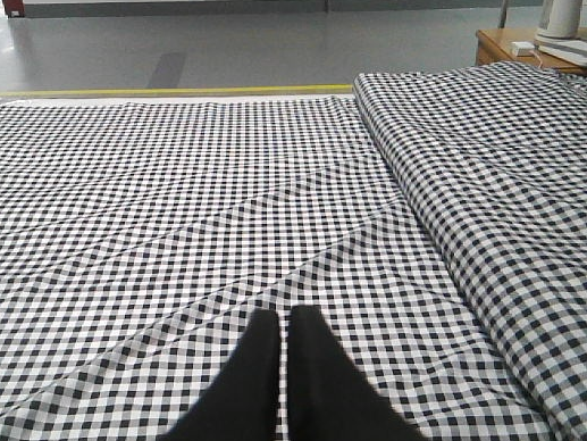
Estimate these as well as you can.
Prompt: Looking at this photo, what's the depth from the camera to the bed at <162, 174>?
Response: 109.8 cm

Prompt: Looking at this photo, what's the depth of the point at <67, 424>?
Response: 60.7 cm

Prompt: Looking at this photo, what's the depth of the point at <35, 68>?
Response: 345.5 cm

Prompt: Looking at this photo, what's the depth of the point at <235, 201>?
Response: 100.2 cm

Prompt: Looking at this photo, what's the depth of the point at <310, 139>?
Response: 122.9 cm

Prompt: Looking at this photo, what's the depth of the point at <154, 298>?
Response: 78.4 cm

